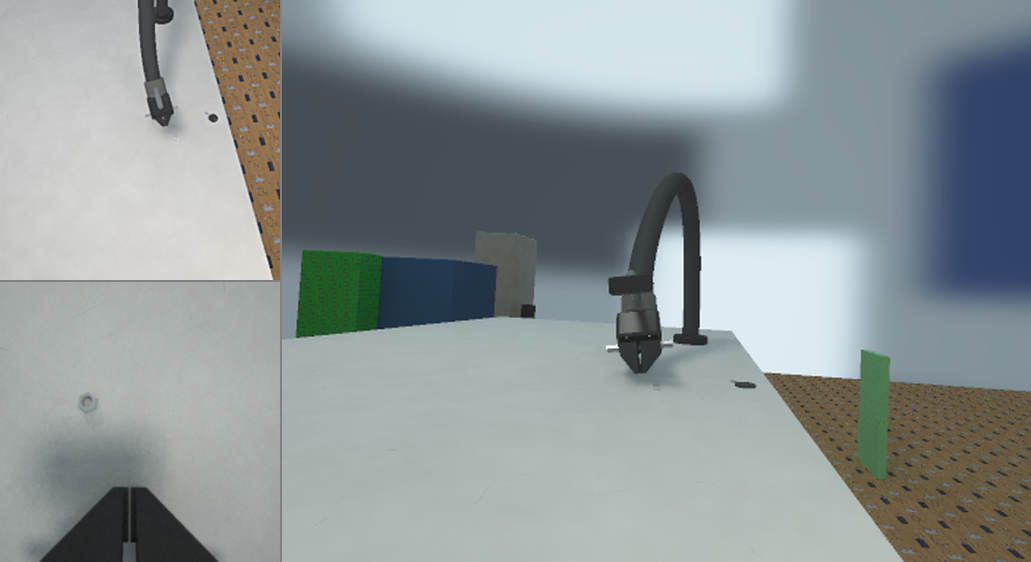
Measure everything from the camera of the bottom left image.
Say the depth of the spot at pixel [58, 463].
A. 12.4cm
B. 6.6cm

A.

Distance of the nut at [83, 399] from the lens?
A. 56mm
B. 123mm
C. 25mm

B.

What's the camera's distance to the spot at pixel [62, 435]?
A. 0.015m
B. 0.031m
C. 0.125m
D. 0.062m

C.

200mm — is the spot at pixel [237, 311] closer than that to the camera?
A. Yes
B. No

A.

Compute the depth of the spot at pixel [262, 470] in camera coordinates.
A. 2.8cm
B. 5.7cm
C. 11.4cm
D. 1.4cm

C.

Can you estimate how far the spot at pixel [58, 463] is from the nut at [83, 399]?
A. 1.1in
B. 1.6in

B.

